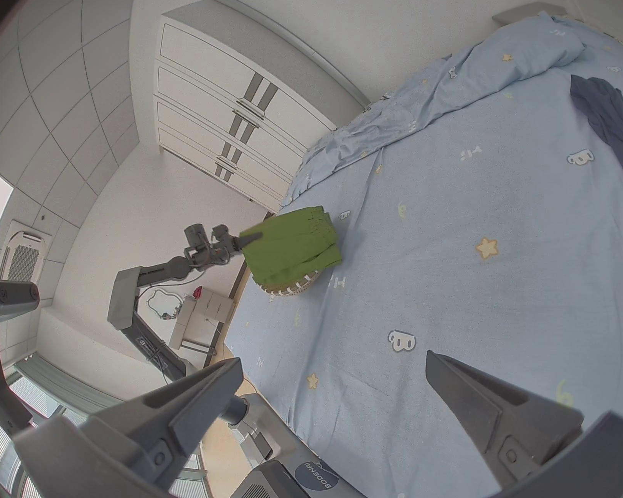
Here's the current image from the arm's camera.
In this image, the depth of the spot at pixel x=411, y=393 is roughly 9 inches.
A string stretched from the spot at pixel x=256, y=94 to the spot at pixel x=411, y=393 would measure 66 inches.
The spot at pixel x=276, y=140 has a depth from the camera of 60 inches.
